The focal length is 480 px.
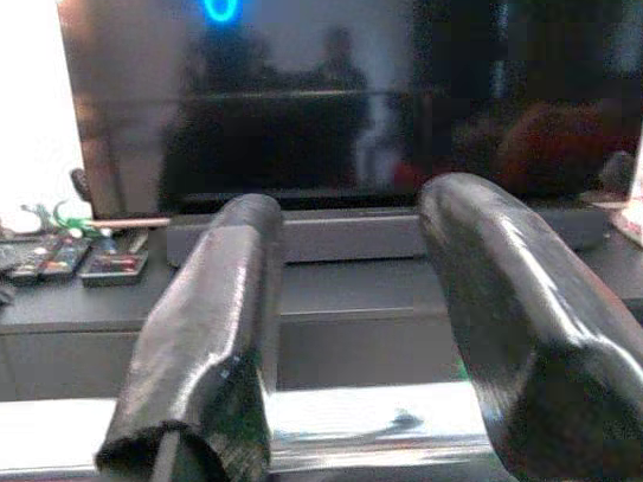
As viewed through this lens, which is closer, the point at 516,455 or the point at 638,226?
the point at 516,455

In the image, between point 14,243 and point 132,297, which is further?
point 14,243

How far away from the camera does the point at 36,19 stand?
85.1 cm

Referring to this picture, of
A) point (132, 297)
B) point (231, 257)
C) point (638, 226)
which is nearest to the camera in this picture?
point (231, 257)

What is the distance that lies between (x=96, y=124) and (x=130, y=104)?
72 millimetres

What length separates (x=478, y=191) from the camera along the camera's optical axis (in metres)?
0.08

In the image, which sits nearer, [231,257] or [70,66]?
[231,257]

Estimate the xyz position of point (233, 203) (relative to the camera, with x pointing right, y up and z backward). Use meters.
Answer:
(-0.016, 0.007, -0.086)

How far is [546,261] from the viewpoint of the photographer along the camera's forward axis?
6.5 centimetres

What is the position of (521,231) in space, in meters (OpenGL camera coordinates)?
(0.029, 0.001, -0.070)

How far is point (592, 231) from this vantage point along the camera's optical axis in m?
0.88

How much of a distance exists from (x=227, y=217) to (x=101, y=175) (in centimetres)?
86.5

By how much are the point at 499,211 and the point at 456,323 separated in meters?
0.02

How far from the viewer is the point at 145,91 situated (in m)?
0.80

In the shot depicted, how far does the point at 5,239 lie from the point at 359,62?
2.612 feet

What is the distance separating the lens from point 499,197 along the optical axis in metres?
0.08

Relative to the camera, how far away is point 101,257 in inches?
32.52

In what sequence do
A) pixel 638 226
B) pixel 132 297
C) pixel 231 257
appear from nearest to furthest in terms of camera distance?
pixel 231 257 < pixel 132 297 < pixel 638 226

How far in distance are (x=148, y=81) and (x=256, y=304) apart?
2.731 ft

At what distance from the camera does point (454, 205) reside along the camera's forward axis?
0.272ft

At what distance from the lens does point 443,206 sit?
0.09 meters

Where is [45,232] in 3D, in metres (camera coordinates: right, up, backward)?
(-0.575, 0.017, -0.964)

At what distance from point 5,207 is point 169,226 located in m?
0.48
